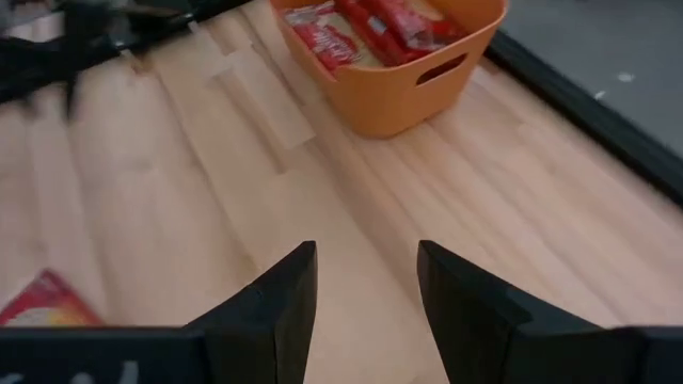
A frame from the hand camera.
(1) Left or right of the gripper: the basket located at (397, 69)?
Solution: right
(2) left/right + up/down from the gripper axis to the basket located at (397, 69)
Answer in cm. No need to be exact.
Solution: right: 4, up: 5
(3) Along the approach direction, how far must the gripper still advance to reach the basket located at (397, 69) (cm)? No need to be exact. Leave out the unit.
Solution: 22
